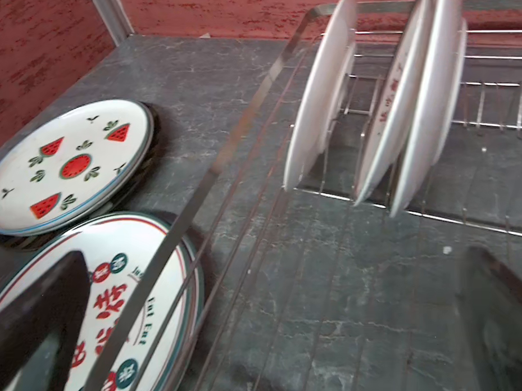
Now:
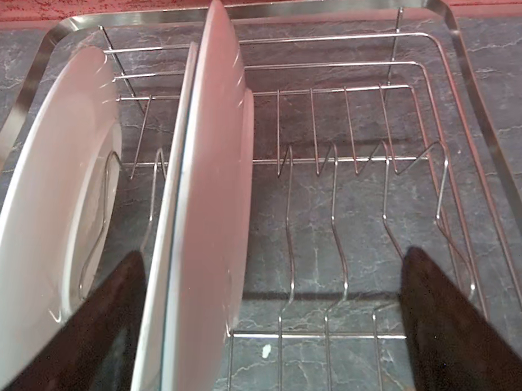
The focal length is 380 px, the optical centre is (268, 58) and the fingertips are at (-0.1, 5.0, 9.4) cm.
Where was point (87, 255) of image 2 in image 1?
[332, 127]
